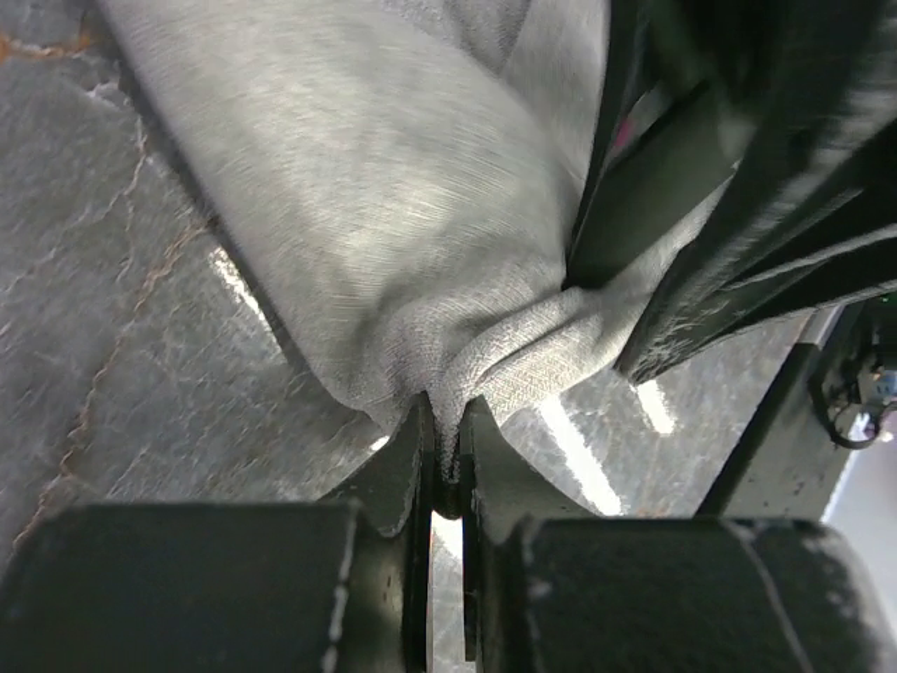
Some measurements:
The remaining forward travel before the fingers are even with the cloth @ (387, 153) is 0.04 m.
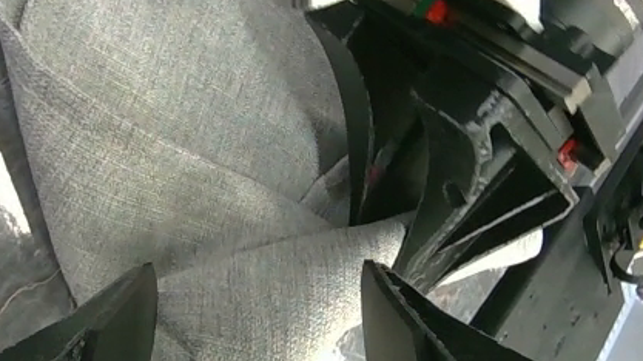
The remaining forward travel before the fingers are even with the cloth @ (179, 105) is 0.07 m.
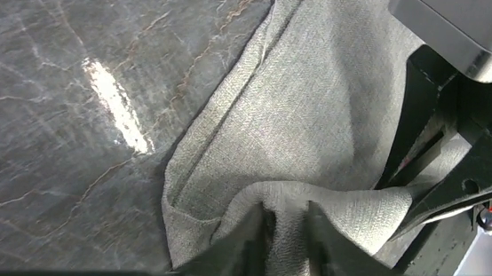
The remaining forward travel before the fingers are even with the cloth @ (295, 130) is 0.05 m.
